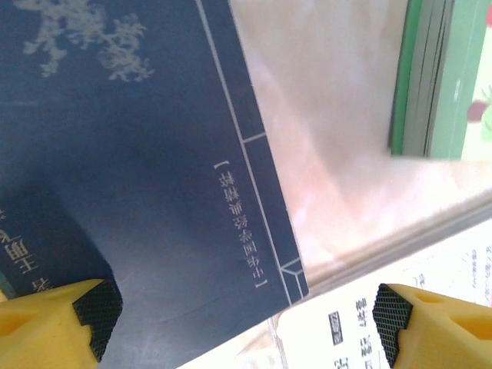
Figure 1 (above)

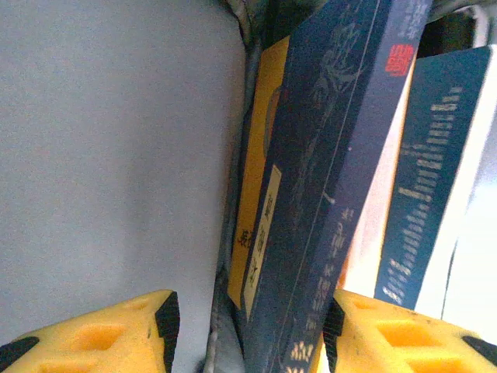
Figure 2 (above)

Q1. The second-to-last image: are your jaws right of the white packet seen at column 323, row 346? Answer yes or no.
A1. No.

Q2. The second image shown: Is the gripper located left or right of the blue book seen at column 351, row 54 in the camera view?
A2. Left.

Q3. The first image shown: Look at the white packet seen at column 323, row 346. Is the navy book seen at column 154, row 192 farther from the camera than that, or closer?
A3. Closer.

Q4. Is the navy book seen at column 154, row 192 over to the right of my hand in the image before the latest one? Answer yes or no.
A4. No.

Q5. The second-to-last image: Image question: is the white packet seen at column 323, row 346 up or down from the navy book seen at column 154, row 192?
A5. Down.

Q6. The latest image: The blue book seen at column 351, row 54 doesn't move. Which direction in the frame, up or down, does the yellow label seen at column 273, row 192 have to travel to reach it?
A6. Up.

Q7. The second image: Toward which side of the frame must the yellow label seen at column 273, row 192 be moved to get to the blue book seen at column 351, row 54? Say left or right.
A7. Right.

